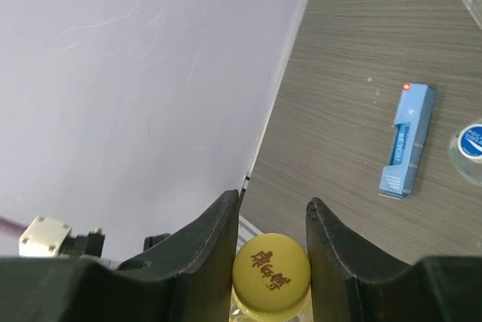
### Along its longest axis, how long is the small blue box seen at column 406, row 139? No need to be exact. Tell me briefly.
The estimated length of the small blue box seen at column 406, row 139 is 6 inches.

